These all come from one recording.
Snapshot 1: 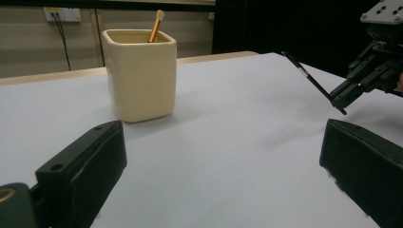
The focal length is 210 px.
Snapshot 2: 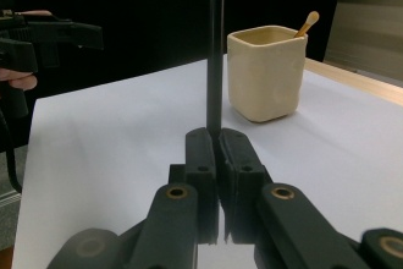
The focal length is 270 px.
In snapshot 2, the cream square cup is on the right.
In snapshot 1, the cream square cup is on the left.
